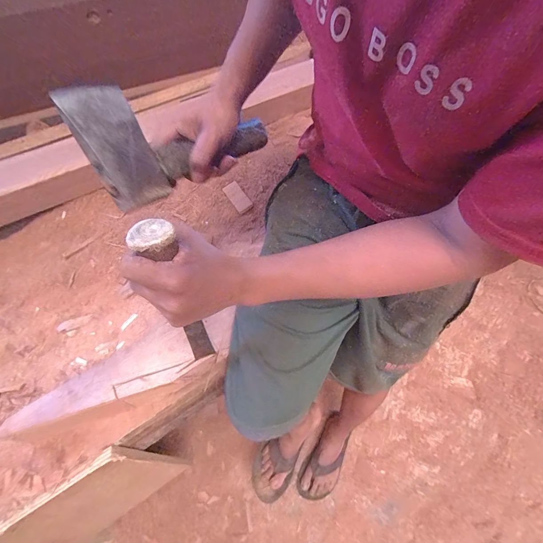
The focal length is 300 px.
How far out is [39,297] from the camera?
1.985ft

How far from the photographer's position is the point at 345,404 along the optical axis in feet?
2.79

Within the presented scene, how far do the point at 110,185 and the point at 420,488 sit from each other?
1219mm

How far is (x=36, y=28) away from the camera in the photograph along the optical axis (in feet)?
3.13

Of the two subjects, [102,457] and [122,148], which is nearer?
[122,148]

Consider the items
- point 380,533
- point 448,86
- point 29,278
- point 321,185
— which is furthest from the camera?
point 380,533

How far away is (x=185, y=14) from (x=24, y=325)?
140.9 cm

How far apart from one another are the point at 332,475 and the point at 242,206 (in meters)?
0.89

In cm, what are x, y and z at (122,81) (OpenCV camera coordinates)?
(-59.6, -76.1, 118.6)

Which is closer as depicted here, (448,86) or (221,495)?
(448,86)

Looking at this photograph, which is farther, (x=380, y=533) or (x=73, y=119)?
(x=380, y=533)

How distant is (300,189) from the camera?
432 millimetres

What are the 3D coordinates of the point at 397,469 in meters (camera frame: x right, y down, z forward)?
(0.424, 0.664, 0.994)

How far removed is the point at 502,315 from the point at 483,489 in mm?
720

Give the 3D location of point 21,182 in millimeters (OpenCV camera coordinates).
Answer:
(-498, -177, 592)

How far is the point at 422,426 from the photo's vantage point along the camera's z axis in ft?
3.51

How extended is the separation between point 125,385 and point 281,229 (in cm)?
31.4

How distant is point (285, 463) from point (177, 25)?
1.69 meters

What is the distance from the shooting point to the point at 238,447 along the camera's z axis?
3.418 ft

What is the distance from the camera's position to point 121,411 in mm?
462

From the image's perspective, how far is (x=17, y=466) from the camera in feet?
1.41

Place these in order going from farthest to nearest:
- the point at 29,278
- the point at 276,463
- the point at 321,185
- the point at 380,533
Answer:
the point at 380,533
the point at 276,463
the point at 29,278
the point at 321,185

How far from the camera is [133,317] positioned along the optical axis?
576mm
